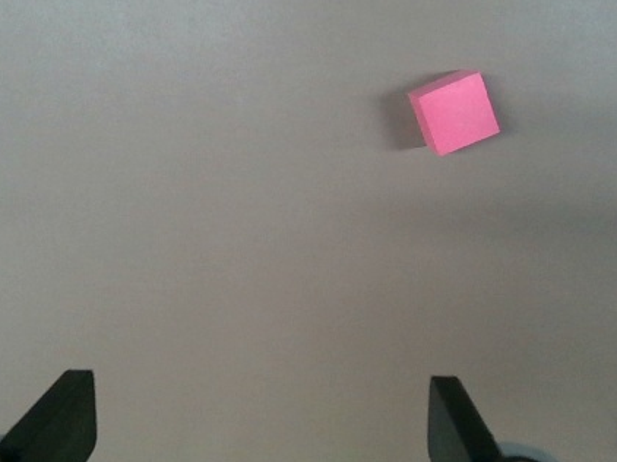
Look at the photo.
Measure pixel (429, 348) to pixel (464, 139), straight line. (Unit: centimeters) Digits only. 25.4
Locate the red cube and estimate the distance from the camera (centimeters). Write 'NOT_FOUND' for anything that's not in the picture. (453, 113), 51.1 cm
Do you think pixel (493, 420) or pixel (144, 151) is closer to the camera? pixel (144, 151)
